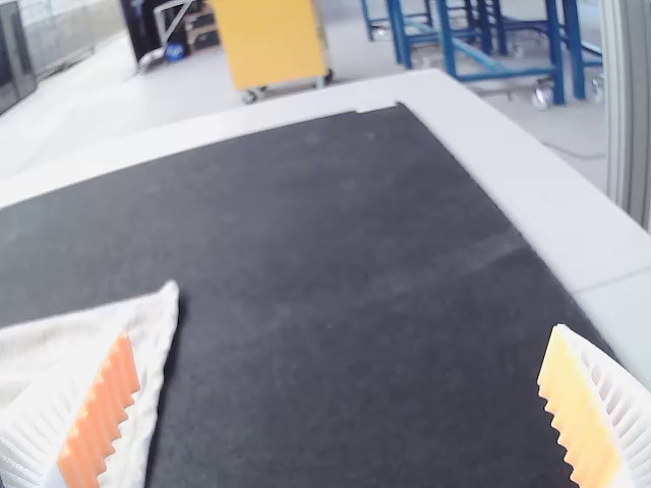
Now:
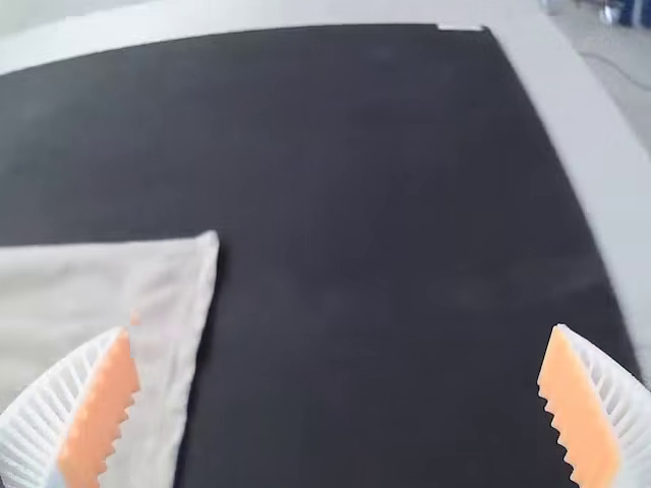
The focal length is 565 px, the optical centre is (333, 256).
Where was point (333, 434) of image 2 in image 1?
[290, 402]
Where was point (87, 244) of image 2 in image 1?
[66, 313]
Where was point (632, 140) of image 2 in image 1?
[542, 149]
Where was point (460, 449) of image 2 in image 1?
[412, 391]
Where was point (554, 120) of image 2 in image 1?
[466, 153]
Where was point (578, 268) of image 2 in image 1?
[499, 243]
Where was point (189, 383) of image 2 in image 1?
[158, 391]
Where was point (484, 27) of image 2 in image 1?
[397, 103]
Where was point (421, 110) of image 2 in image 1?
[344, 171]
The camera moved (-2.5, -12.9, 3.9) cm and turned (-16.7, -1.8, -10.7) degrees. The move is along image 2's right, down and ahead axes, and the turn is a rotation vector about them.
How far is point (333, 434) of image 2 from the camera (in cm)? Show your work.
In image 1: (290, 402)
Lens distortion: too large to triangulate
Estimated depth ~ 34.0 cm
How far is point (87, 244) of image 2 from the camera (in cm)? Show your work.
In image 1: (66, 313)
Lens distortion: too large to triangulate
Estimated depth ~ 46.7 cm
